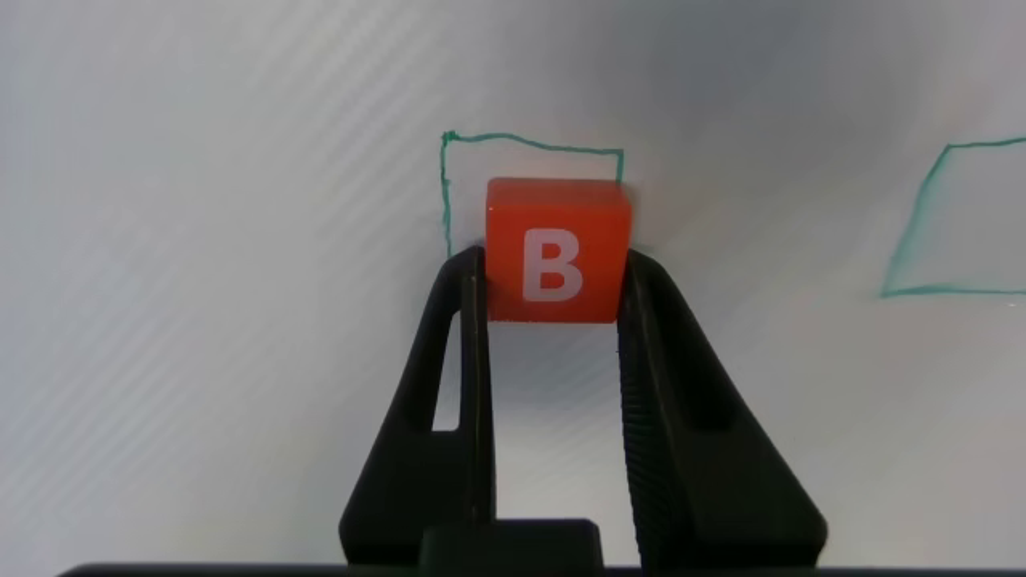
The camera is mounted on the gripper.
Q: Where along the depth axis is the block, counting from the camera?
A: Roughly 10.6 cm.
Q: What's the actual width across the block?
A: Roughly 2.9 cm.
